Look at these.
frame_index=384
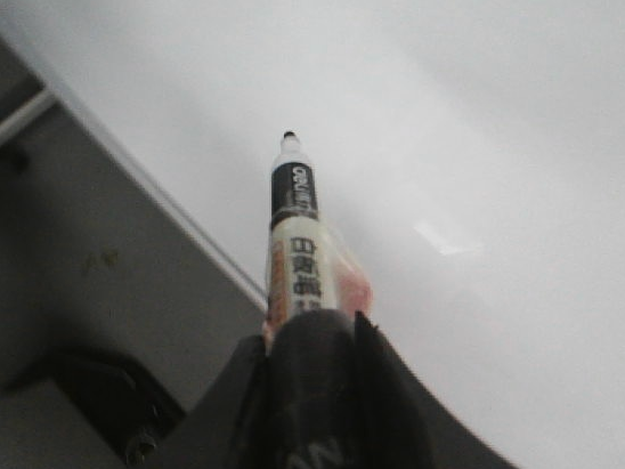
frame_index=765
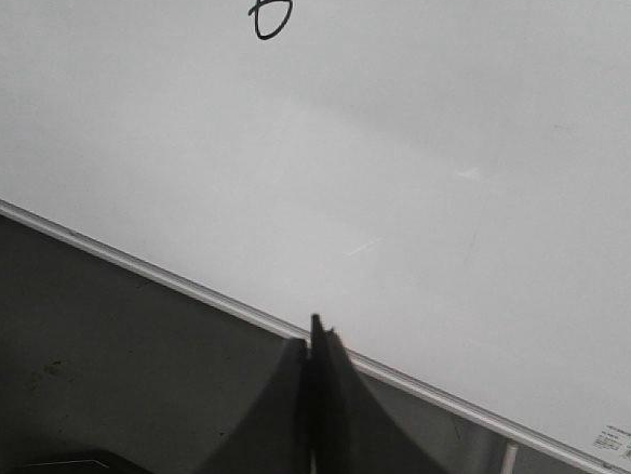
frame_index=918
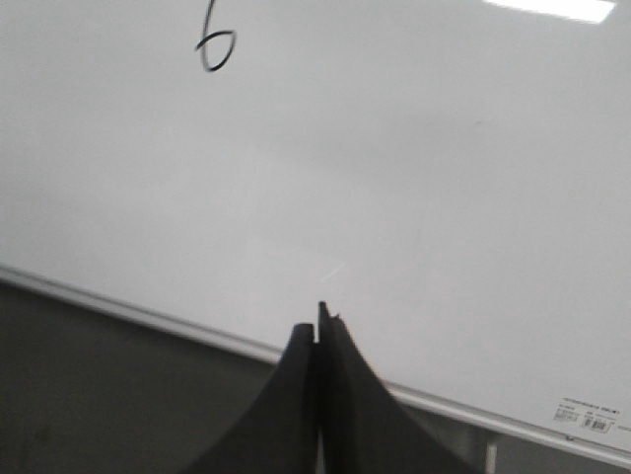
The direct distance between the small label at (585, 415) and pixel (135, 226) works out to 0.437 m.
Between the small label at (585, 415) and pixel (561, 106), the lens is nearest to pixel (561, 106).
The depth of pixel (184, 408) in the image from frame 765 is 1.142 m.
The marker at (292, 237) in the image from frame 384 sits 0.133 m from the camera.
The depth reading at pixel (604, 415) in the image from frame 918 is 0.420 m.
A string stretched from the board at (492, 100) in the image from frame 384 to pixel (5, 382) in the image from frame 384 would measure 1.055 m.
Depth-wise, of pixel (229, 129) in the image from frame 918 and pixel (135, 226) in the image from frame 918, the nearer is pixel (229, 129) in the image from frame 918.
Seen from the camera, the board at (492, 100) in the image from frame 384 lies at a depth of 0.288 m.
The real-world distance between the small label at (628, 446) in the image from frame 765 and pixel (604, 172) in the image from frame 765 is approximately 0.236 m.
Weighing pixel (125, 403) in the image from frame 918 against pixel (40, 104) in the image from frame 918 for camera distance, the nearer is pixel (40, 104) in the image from frame 918.
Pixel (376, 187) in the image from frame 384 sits 0.342 m from the camera.
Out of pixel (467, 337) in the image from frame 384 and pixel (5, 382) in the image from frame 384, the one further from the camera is pixel (5, 382) in the image from frame 384.
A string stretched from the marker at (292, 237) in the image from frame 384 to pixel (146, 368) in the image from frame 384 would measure 1.025 m.
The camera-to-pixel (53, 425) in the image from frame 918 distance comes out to 1.108 m.
